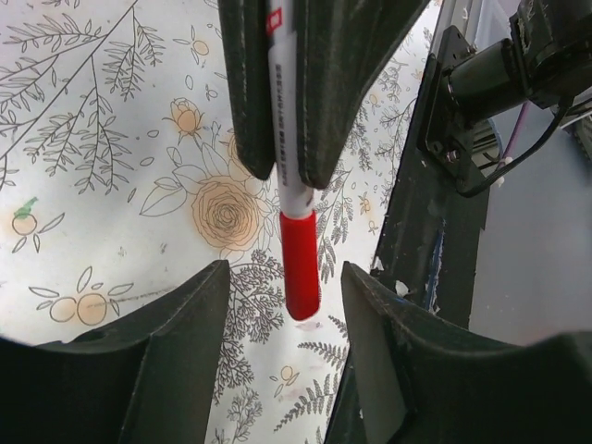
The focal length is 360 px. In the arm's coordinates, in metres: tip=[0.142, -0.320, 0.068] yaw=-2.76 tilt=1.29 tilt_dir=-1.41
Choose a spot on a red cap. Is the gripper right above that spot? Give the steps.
Red cap: at (299, 231)
Going straight down, the gripper lands at: (230, 284)
Error right in the image ~ -0.024 m, ignoring height (the point only appears right of the landing spot because of the viewpoint)
Error up in the image ~ 0.001 m
Image right, in the arm's axes = (cos(yaw), sin(yaw)) = (cos(-2.76), sin(-2.76)) = (-0.928, -0.372)
Image up, in the arm's axes = (-sin(yaw), cos(yaw)) = (0.372, -0.928)
Move = error right * image right + error up * image up = -0.024 * (-0.928, -0.372) + 0.001 * (0.372, -0.928) = (0.023, 0.008) m
Target = tip + move = (0.142, -0.320) + (0.023, 0.008) = (0.165, -0.312) m
Length of the move = sqrt(0.023**2 + 0.008**2) = 0.024 m
Lined up (within 0.02 m)? 0.024 >= 0.02, so no
